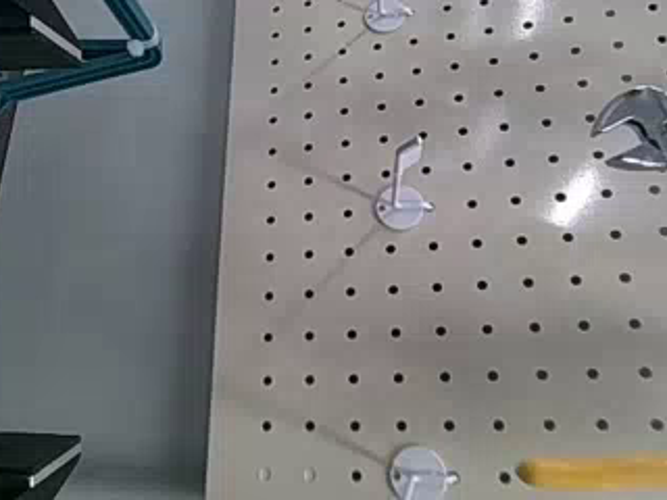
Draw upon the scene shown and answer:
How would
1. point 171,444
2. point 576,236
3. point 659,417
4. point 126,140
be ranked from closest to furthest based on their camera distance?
point 659,417
point 576,236
point 171,444
point 126,140

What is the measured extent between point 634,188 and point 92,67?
0.351 meters

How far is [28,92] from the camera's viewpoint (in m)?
0.265

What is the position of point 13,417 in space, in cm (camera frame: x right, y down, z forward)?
(-26.9, 14.1, 36.2)

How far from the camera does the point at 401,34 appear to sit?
37.0 centimetres

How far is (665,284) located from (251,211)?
27.8cm

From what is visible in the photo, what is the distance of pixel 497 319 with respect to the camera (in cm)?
29.3

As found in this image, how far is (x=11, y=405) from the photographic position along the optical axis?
14.39 inches

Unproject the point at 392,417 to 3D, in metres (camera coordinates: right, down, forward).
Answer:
(0.037, 0.105, 0.284)

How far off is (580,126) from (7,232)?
50.1 cm

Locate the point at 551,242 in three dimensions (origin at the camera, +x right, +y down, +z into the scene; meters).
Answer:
(0.143, -0.005, 0.303)

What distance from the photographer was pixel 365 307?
307 mm

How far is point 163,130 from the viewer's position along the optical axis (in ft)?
1.380

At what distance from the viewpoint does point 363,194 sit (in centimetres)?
33.2

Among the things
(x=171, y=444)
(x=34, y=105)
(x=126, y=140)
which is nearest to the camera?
(x=171, y=444)

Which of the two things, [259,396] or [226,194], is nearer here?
[259,396]

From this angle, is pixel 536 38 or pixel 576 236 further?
pixel 536 38

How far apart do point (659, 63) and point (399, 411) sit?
12.04 inches

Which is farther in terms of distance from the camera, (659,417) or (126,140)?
(126,140)

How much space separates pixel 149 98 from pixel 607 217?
405 mm

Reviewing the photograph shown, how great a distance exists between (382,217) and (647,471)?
0.200 meters

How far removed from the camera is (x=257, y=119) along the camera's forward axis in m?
0.366

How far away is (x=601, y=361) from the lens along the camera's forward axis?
27.8 cm
